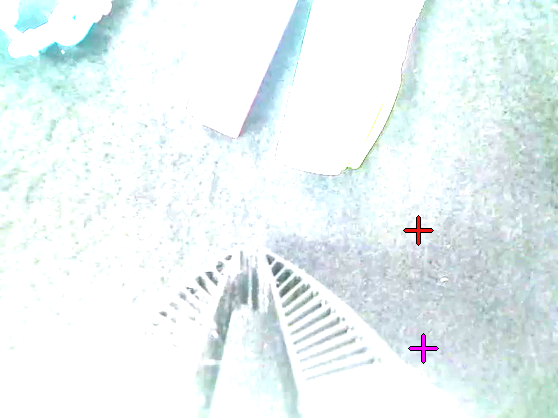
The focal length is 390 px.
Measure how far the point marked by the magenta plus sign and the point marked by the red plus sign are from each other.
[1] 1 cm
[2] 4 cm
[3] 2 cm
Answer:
[2] 4 cm
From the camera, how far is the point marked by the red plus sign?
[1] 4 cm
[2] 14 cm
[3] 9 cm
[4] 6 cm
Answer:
[2] 14 cm
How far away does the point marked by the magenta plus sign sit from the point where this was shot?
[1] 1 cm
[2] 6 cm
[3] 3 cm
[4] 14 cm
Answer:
[4] 14 cm
